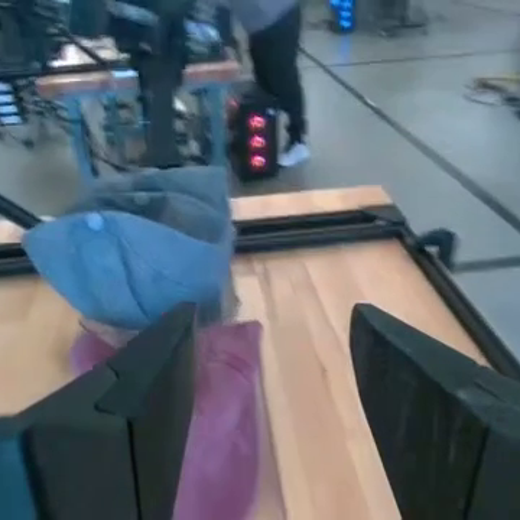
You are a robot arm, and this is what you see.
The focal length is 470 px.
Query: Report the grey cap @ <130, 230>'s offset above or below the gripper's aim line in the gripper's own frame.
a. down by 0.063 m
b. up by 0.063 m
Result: a.
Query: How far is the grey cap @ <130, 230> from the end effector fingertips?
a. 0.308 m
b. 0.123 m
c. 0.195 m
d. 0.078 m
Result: a.
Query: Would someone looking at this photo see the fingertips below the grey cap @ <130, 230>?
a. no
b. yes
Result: b.
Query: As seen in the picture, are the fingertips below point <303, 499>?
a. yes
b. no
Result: b.
